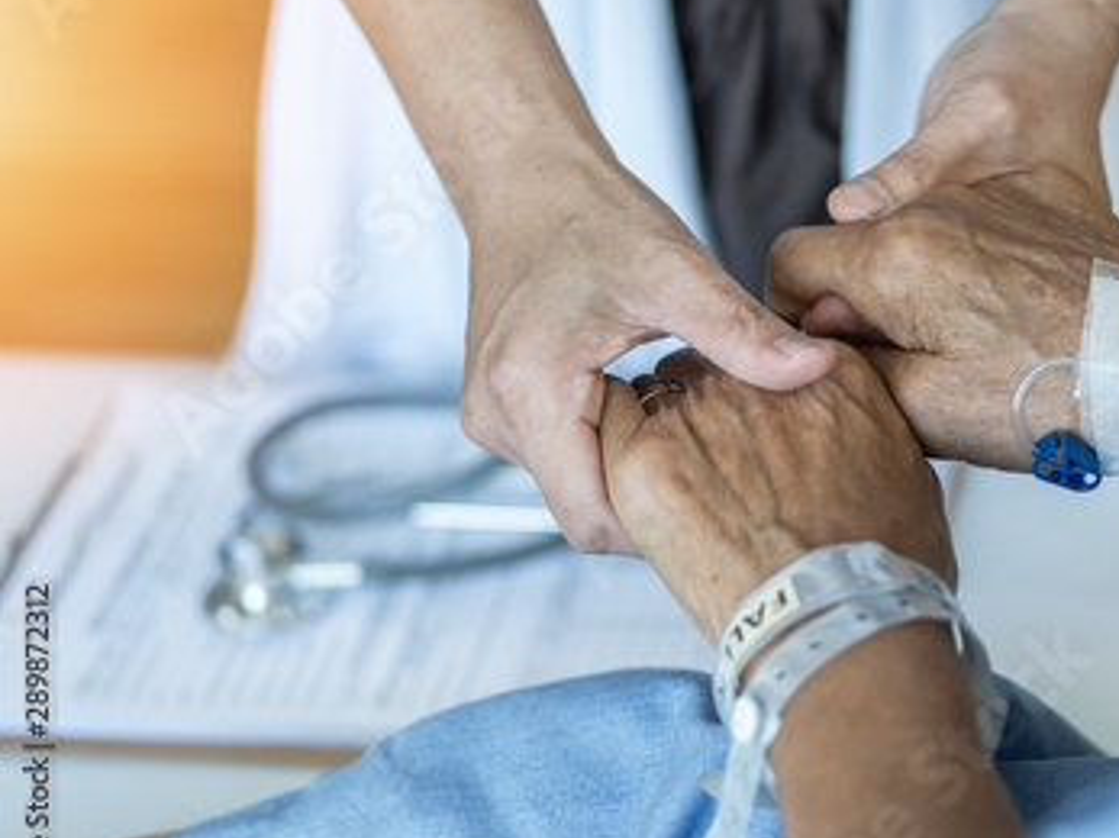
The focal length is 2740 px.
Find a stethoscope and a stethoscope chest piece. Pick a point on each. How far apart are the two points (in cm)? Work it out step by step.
Stethoscope: pixel (320, 581), depth: about 122.0 cm
Stethoscope chest piece: pixel (259, 581), depth: about 121.1 cm
Gap across the image: about 2.5 cm
Depth gap = 122.0 - 121.1 = 0.9 cm
Total distance = sqrt(gap across the image^2 + depth gap^2) = sqrt(2.5^2 + 0.9^2) = 2.7 cm
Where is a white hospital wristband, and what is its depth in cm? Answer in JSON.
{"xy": [807, 601], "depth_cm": 81.6}
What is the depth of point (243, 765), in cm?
112.3
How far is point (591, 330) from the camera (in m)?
0.964
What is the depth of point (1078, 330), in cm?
95.6
